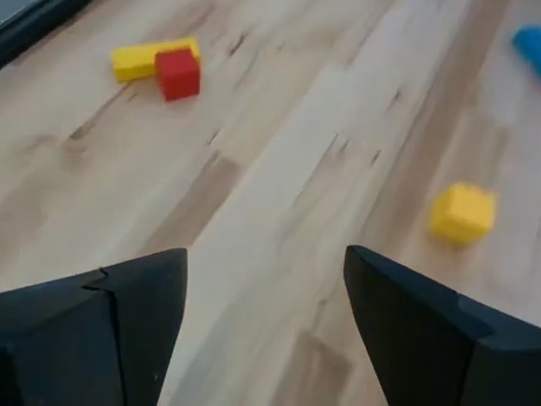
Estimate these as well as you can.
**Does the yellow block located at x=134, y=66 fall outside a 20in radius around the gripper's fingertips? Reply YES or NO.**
NO

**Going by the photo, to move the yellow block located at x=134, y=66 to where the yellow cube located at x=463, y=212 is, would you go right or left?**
right

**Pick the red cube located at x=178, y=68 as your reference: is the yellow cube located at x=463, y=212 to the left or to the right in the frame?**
right

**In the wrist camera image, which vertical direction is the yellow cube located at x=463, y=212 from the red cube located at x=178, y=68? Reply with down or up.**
down

